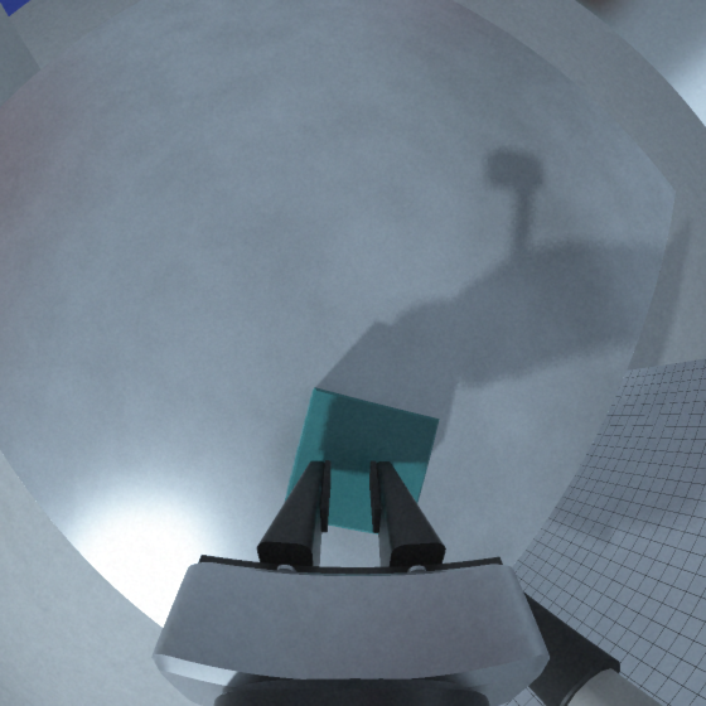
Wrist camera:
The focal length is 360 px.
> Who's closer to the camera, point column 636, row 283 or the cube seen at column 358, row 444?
The cube seen at column 358, row 444.
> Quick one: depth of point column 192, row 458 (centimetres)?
About 20.0 centimetres.
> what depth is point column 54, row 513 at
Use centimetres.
About 17.7 centimetres.
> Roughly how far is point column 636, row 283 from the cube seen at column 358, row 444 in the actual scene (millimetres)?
About 321 millimetres.
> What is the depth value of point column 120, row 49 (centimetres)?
About 23.4 centimetres.
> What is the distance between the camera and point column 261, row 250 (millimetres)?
About 224 millimetres.
